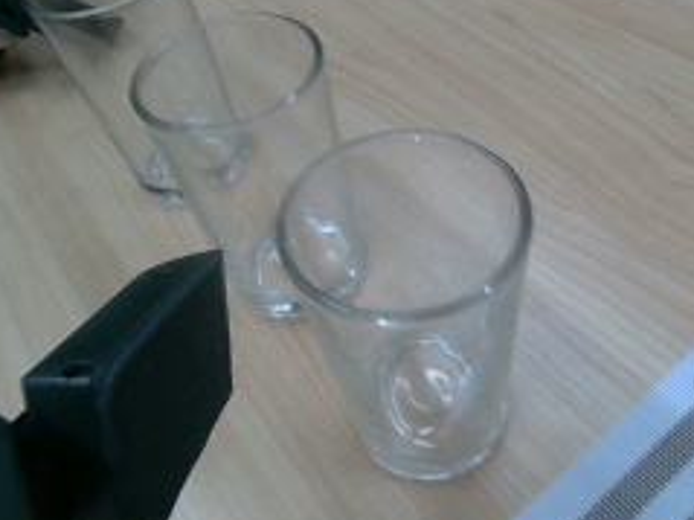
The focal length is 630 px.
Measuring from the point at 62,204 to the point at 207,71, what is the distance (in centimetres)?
15.2

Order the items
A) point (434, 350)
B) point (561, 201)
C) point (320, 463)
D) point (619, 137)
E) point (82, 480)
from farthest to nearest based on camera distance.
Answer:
point (619, 137)
point (561, 201)
point (320, 463)
point (434, 350)
point (82, 480)

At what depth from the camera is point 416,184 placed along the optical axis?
0.599ft

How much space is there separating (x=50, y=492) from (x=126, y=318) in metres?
0.021

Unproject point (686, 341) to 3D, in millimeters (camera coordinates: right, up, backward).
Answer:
(133, -32, -236)

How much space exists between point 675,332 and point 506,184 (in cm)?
13.1

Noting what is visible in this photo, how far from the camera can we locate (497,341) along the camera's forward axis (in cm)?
16.0

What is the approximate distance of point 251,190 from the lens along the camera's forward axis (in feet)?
0.692

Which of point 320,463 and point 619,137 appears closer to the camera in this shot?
point 320,463

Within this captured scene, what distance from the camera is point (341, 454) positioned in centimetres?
23.4

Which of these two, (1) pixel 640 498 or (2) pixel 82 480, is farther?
(1) pixel 640 498

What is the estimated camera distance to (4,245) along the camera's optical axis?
1.094 ft

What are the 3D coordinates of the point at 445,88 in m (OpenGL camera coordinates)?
(0.057, 0.098, -0.357)

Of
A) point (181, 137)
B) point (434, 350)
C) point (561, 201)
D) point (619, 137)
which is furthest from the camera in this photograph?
point (619, 137)

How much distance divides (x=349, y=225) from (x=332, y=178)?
1.9cm

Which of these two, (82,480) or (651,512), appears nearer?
(82,480)

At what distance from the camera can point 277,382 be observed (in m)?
0.258

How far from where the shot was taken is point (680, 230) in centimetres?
26.9

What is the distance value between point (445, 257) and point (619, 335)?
93 mm

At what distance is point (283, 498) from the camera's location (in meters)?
0.228

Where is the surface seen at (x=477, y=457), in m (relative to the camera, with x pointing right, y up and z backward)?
(0.045, -0.067, -0.212)

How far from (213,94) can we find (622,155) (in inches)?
7.74

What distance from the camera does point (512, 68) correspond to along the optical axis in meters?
0.360
